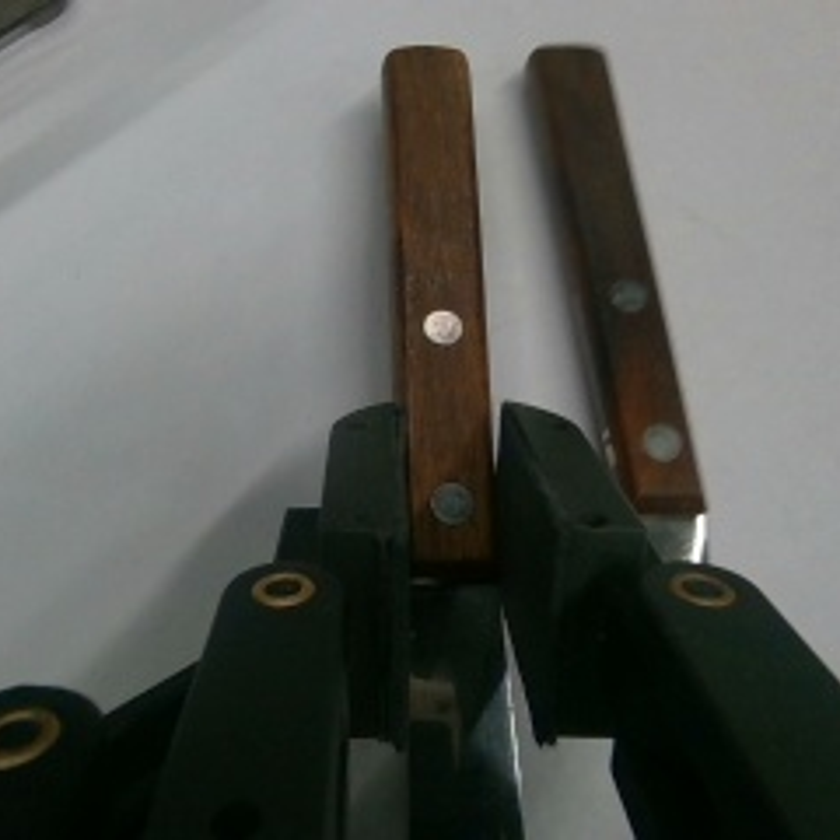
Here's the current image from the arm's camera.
For the brown wooden handle near (614, 288), is its width over 2.5cm? (Y/N) -> N
